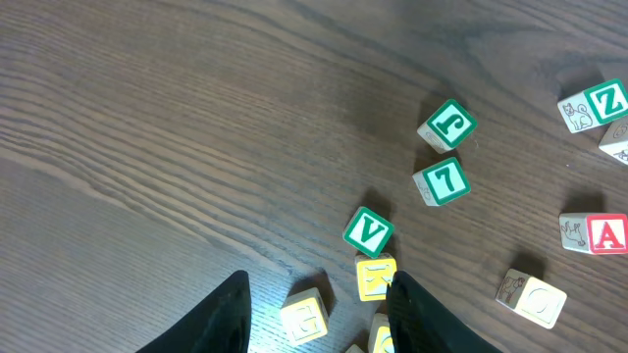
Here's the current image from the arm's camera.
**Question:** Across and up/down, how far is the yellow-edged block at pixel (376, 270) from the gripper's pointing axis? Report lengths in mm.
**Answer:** It's 47 mm to the right and 100 mm down.

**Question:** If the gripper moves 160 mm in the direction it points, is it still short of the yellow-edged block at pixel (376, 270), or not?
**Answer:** nope

